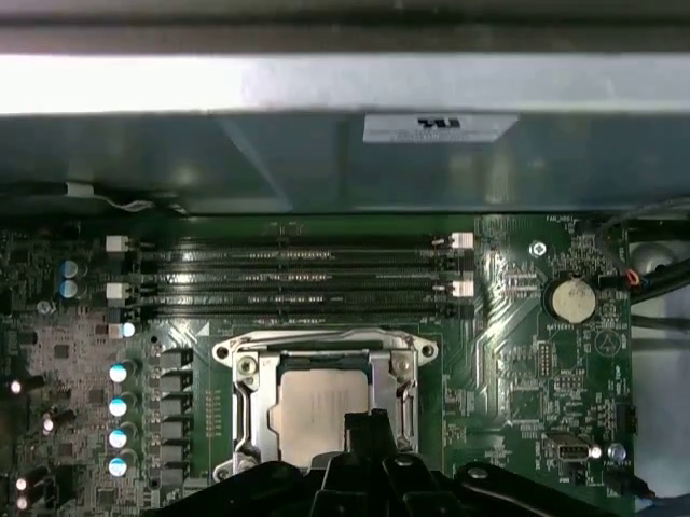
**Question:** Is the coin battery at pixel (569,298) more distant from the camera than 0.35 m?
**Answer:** No

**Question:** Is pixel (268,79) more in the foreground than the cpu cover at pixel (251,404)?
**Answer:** Yes

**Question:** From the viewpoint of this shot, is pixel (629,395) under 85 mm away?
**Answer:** No

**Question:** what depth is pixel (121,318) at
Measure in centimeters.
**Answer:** 18 cm

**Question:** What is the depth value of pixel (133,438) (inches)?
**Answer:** 8 in

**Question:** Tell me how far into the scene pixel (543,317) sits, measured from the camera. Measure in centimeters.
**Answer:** 20 cm

